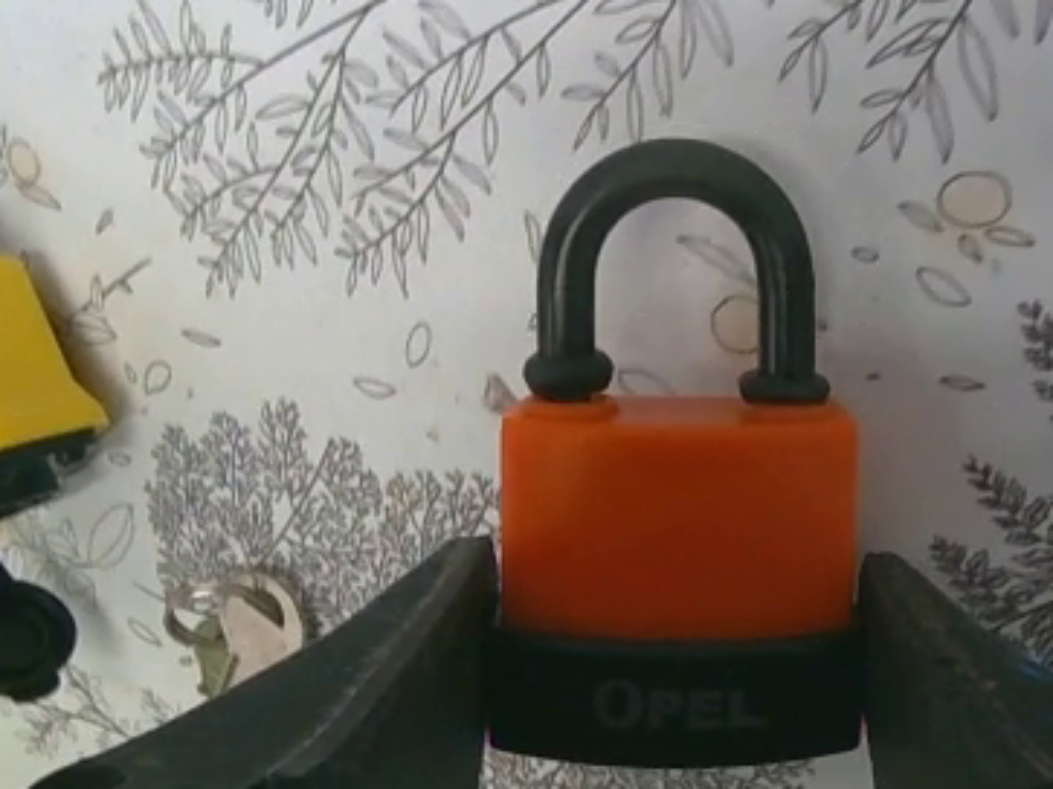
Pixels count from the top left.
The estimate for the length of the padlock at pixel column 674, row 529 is 2.8 inches.
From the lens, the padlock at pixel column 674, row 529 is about 5.1 inches away.
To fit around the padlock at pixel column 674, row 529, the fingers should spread 1.6 inches.
